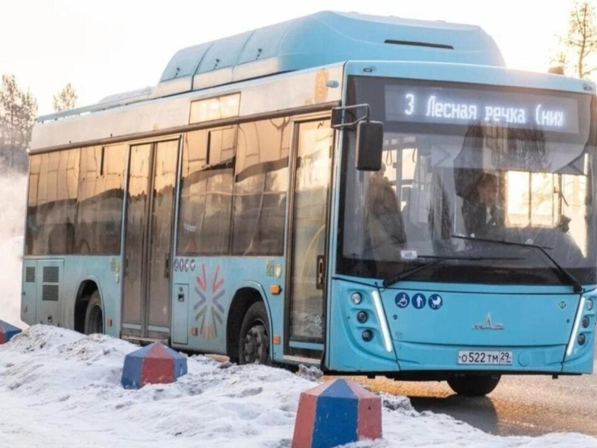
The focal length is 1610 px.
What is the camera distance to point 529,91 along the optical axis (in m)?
14.5

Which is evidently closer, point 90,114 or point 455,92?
point 455,92

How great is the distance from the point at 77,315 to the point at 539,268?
26.9ft

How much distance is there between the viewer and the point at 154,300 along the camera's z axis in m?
18.1

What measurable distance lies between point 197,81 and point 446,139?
4.88 m

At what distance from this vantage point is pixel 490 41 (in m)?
16.9

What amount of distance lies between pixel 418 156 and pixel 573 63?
3850cm

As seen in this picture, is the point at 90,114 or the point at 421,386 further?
the point at 90,114

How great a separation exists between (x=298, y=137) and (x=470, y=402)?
3087mm

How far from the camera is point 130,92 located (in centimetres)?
2076

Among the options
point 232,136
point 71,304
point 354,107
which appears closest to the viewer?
point 354,107

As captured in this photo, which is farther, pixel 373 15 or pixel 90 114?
pixel 90 114

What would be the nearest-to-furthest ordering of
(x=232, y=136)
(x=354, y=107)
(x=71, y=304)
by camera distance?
1. (x=354, y=107)
2. (x=232, y=136)
3. (x=71, y=304)

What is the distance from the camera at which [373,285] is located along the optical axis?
1386 centimetres

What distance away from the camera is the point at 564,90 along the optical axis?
14.7 metres

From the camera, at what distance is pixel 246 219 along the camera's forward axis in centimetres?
1579

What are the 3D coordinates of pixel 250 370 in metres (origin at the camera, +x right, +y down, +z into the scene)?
(-0.40, 1.22, 13.41)

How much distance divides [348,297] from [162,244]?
4.53 metres

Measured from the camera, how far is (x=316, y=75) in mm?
14604

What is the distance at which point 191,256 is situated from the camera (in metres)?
17.1

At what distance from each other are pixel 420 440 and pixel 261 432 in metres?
1.28

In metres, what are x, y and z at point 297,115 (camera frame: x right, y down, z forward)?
(-0.01, -1.00, 14.93)

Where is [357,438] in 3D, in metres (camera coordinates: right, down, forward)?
(0.35, 1.28, 9.60)
